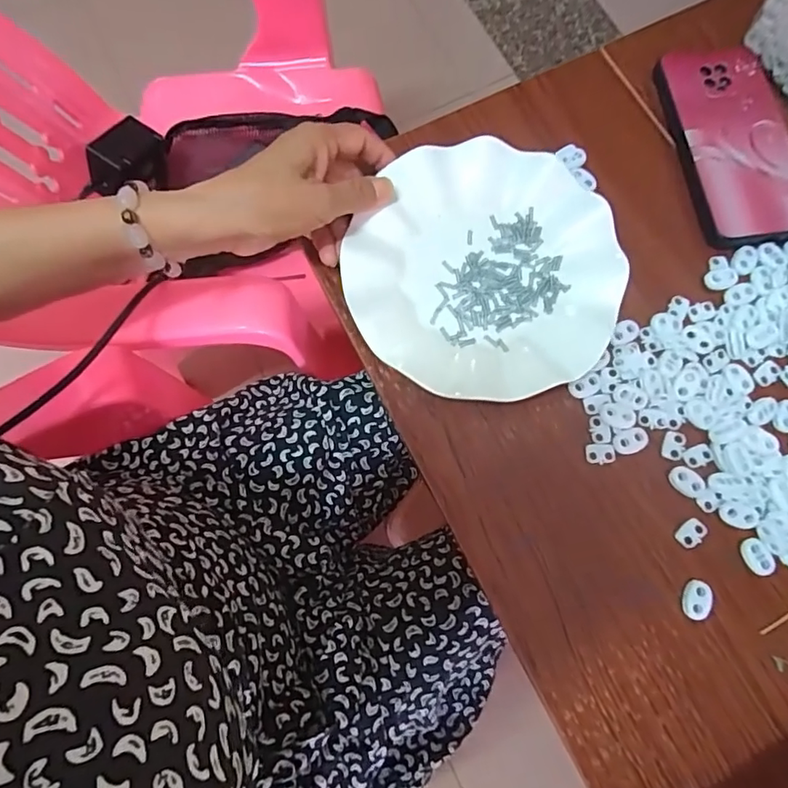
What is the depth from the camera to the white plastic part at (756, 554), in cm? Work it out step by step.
Edges: (745, 539), (769, 575)
Real span parallel to the image plane: about 2.7 cm
Span in the image = sqrt((769 - 745)^2 + (575 - 539)^2) = 43 px
Focal length: about 530 px
Depth = focal length * real span / span in the image = 530 * 2.7 / 43 = 33.3 cm
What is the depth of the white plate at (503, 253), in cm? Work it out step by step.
Edges: (340, 268), (630, 268)
Real span parallel to the image plane: about 19.9 cm
Span in the image = 630 - 340 = 290 px
Depth = focal length * real span / span in the image = 530 * 19.9 / 290 = 36.4 cm
